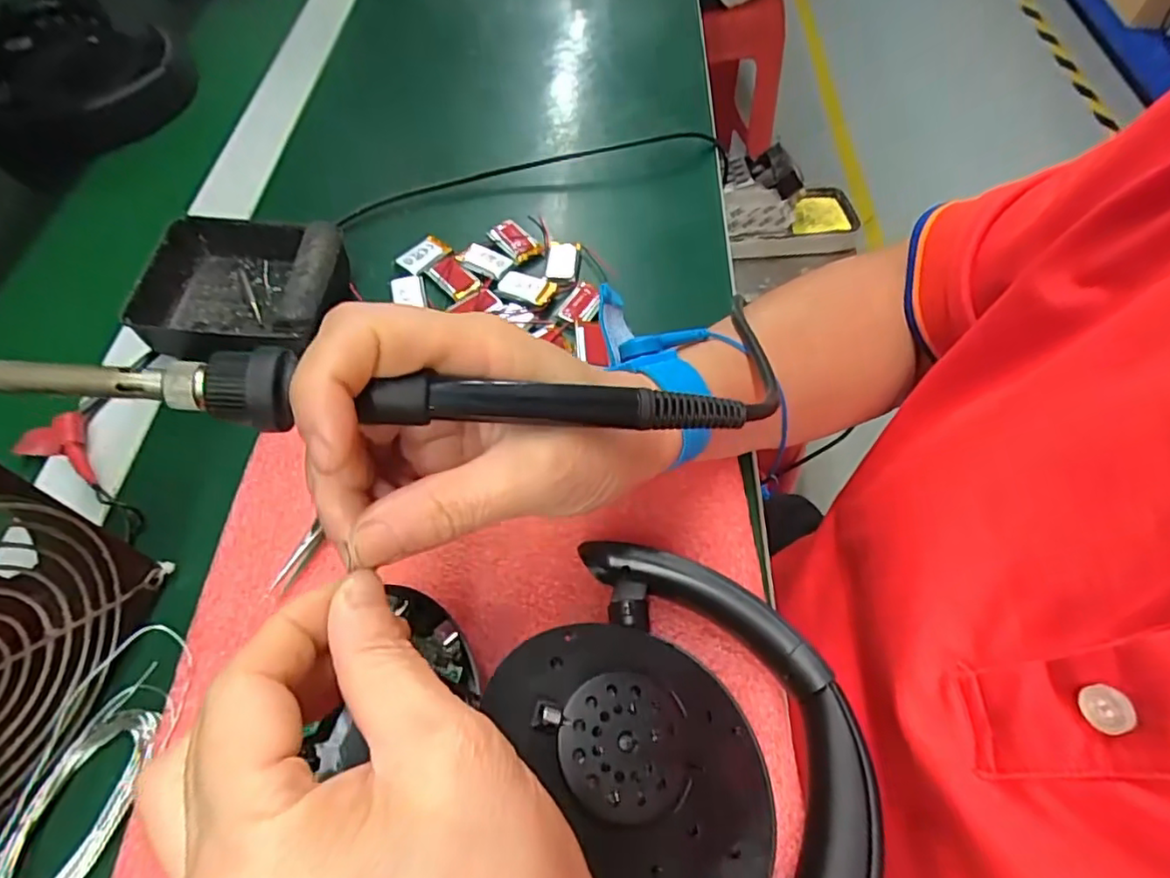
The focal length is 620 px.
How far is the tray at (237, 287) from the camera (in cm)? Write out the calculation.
Opposite edges: (134, 287), (353, 296)
Physical size ≈ 11.6 cm
Apparent size = √((353 − 134)² + (296 − 287)²) = 219 px
Distance from the camera = focal length × physical size ÷ apparent size = 620 × 11.6 ÷ 219 = 32.8 cm
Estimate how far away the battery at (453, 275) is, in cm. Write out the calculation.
Opposite edges: (436, 261), (470, 294)
Physical size ≈ 2.7 cm
Apparent size = √((470 − 436)² + (294 − 261)²) = 47 px
Distance from the camera = focal length × physical size ÷ apparent size = 620 × 2.7 ÷ 47 = 35.6 cm
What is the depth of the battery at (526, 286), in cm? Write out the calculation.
Opposite edges: (498, 281), (553, 295)
Physical size ≈ 3.2 cm
Apparent size = √((553 − 498)² + (295 − 281)²) = 57 px
Distance from the camera = focal length × physical size ÷ apparent size = 620 × 3.2 ÷ 57 = 34.8 cm
